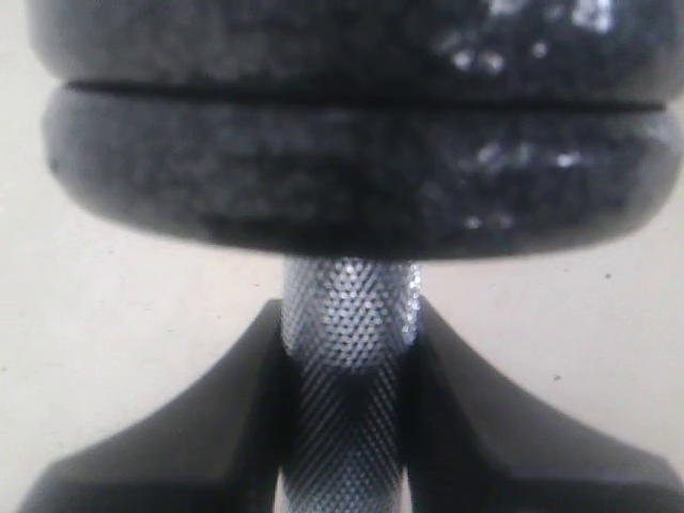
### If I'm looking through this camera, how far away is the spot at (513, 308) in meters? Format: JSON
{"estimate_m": 0.21}

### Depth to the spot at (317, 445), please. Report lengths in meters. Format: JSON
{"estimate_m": 0.10}

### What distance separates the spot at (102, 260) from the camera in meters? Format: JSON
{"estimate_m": 0.27}

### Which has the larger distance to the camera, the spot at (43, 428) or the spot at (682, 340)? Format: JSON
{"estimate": "spot at (43, 428)"}

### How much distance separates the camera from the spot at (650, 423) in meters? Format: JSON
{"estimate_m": 0.18}

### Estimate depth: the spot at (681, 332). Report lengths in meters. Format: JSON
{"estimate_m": 0.19}

